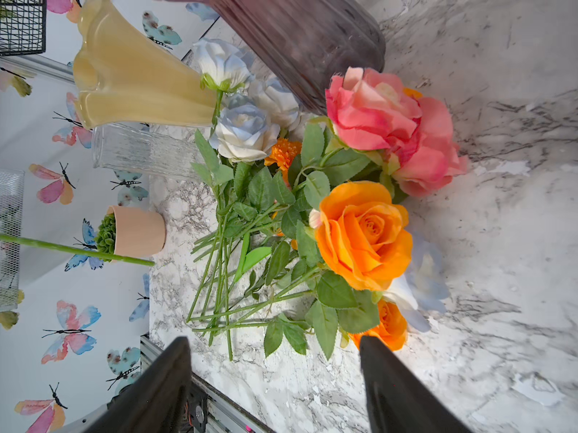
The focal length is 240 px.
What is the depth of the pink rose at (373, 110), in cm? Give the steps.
Real size ≈ 6.2 cm
Endpoints: (355, 68), (389, 147)
Size in the image = √((389 − 355)² + (147 − 68)²) = 86 px
Distance = focal length × real size ÷ size in the image = 240 × 6.2 ÷ 86 = 17.3 cm
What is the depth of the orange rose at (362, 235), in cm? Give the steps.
Real size ≈ 6.8 cm
Endpoints: (330, 266), (396, 205)
Size in the image = √((396 − 330)² + (266 − 205)²) = 90 px
Distance = focal length × real size ÷ size in the image = 240 × 6.8 ÷ 90 = 18.1 cm
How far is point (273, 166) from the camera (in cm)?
32.2
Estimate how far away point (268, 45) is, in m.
0.20
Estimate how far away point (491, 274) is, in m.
0.20
